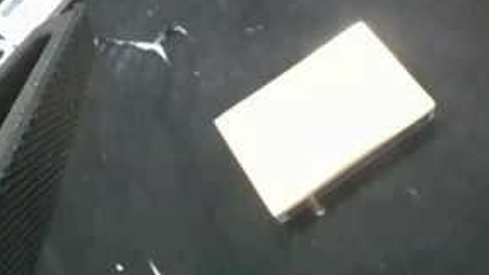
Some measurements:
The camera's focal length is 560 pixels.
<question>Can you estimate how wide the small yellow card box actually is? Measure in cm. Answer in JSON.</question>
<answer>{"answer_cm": 6.2}</answer>
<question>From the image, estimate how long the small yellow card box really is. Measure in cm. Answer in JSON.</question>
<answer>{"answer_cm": 9.5}</answer>
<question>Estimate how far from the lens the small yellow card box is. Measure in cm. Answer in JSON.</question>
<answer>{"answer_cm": 28.4}</answer>
